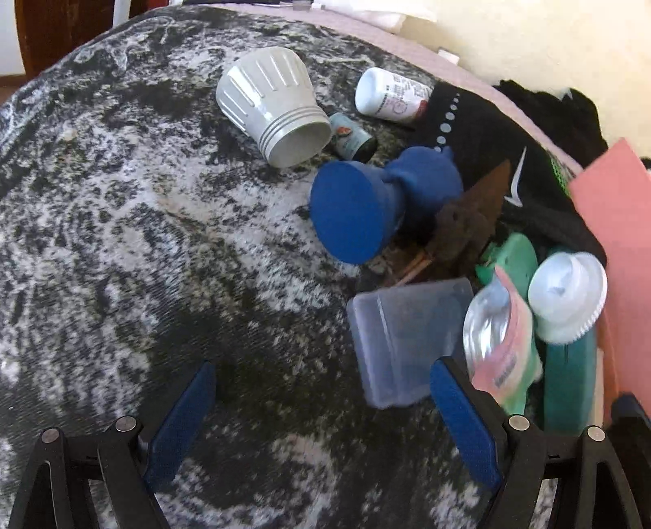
camera to the spot at pixel (x=263, y=424) distance pls
Measure in cm. Leave out the unit.
10.6
which one is more distant the spot at pixel (x=160, y=333) or the spot at pixel (x=418, y=259)
spot at pixel (x=418, y=259)
Estimate the camera's range to the spot at pixel (x=455, y=318). Measure in cm. Leave out the unit.
12.2
Which is closer: the spot at pixel (x=265, y=164), the spot at pixel (x=399, y=358)?
spot at pixel (x=399, y=358)
Compute the depth of the spot at pixel (x=484, y=362) in camera coordinates. Measure in cm. Leave out the unit.
10.7
What is the distance between the spot at pixel (x=455, y=318) and the spot at pixel (x=484, y=362), measured point to point (cm)? Leave out the unit.
2.5
